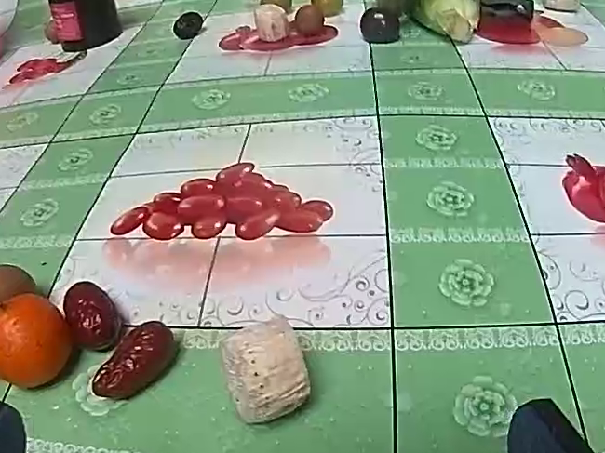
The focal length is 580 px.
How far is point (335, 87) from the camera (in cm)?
32.3
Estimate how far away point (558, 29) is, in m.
0.367
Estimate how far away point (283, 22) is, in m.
0.391
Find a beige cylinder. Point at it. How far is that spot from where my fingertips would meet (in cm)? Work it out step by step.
Where the fingertips would meet: pixel (270, 401), depth ≈ 12.9 cm
Beige cylinder: pixel (265, 370), depth ≈ 15.4 cm
Ahead = object depth - fingertip depth = 15.4 - 12.9 = 2.5 cm
Right of the fingertips ≈ -0.1 cm
Down from the fingertips ≈ -0.2 cm
Total distance = √(ahead² + right² + down²) = √(2.5² + (-0.1)² + (-0.2)²) = 2.5 cm
